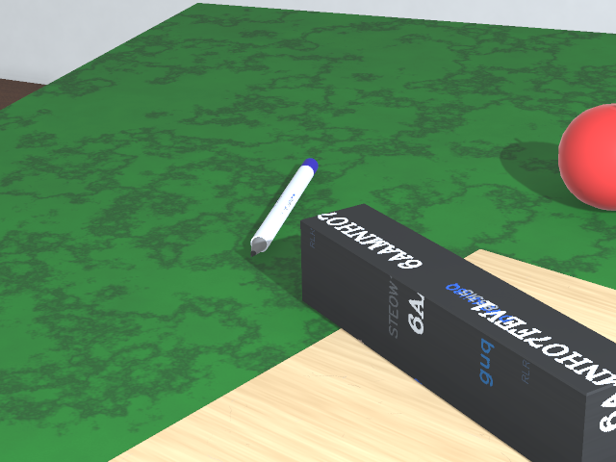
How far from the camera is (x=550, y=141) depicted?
93.4 centimetres

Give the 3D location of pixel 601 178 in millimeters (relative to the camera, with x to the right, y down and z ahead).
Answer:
(171, -31, 786)

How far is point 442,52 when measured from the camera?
1144mm

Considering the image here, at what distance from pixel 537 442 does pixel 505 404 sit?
22 millimetres

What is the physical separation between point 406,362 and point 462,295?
0.159ft

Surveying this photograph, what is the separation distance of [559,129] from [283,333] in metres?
0.359

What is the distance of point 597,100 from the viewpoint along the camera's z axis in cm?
101.5

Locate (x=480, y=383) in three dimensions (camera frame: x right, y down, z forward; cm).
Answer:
(7.5, 6.6, 58.3)

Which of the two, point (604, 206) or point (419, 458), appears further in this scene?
point (604, 206)

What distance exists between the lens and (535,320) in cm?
58.1

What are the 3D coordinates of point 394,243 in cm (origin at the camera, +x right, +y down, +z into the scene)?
(4.2, 0.6, 66.0)

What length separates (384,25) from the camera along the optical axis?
1.230 meters

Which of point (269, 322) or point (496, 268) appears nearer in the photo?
point (269, 322)

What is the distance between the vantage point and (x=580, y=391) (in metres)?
0.526

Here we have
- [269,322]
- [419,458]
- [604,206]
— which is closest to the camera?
[419,458]

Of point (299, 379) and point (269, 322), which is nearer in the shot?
point (299, 379)

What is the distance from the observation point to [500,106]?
100.7 cm

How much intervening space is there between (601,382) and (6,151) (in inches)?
20.99

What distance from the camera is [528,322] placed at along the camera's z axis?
22.80 inches

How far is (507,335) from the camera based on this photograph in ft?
1.867

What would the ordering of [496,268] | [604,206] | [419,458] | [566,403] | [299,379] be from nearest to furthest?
[566,403], [419,458], [299,379], [496,268], [604,206]

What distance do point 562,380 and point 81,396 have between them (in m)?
0.227

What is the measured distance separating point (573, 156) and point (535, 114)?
0.649ft
